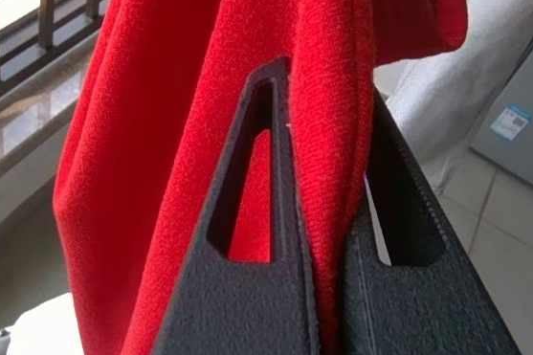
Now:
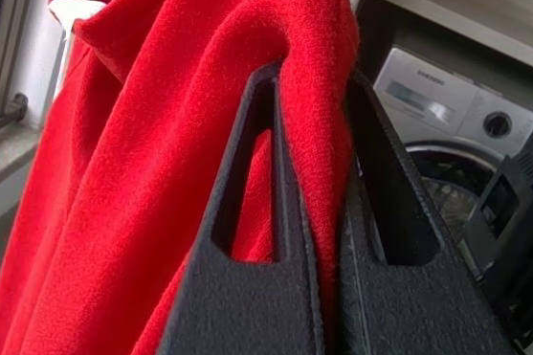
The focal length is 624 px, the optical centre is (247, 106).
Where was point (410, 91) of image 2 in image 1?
out of view
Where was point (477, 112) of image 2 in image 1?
out of view
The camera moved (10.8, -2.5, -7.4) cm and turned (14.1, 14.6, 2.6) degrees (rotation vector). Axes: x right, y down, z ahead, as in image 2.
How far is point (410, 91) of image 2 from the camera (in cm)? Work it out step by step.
Match in image 1: out of view, so can't triangulate
Depth by eye ~ 148.3 cm
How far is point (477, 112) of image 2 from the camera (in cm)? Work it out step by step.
Match in image 1: out of view, so can't triangulate
Depth by eye ~ 144.9 cm
